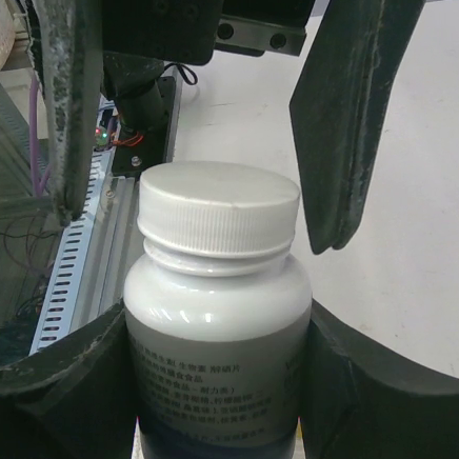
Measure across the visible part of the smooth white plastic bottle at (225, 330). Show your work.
Real size ~ 4.6 cm
Edge pixels: (127, 330), (306, 330)
Size in the image = 306 - 127 = 179 px
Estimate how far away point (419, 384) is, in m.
0.07
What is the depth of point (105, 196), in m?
0.52
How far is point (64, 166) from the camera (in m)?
0.09
